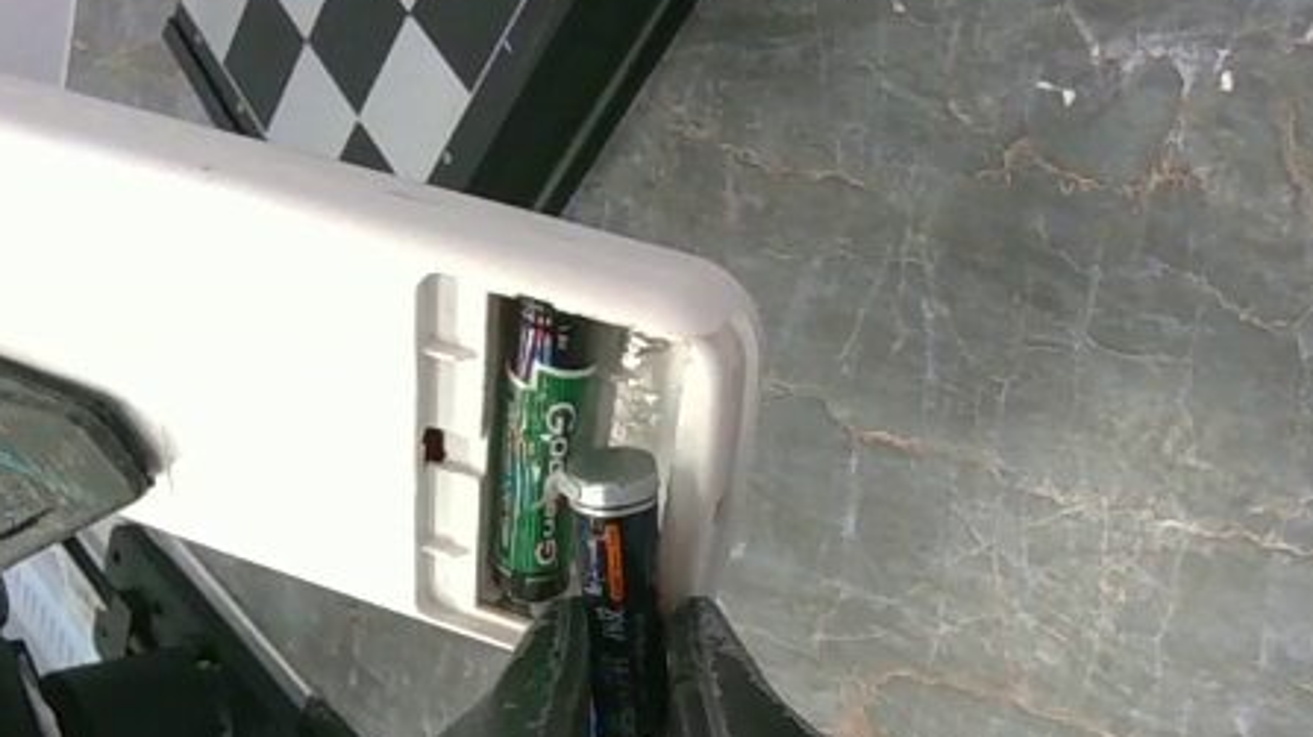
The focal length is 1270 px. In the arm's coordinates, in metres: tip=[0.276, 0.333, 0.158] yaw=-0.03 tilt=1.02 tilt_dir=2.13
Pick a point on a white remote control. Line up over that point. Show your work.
White remote control: at (230, 330)
Spot straight below the gripper: (1126, 507)
Gap right in the image ≈ -0.031 m
Gap up in the image ≈ 0.034 m
Image right, in the arm's axes = (cos(yaw), sin(yaw)) = (cos(-0.03), sin(-0.03)) = (1.000, -0.030)
Image up, in the arm's axes = (-sin(yaw), cos(yaw)) = (0.030, 1.000)
Move = gap right × image right + gap up × image up = -0.031 × (1.000, -0.030) + 0.034 × (0.030, 1.000) = (-0.030, 0.035) m
New position = tip + move = (0.276, 0.333) + (-0.030, 0.035) = (0.246, 0.368) m
Distance to move = √((-0.030)² + 0.035²) = 0.046 m
Lined up before moving (within 0.02 m)? 0.046 ≥ 0.02, so no
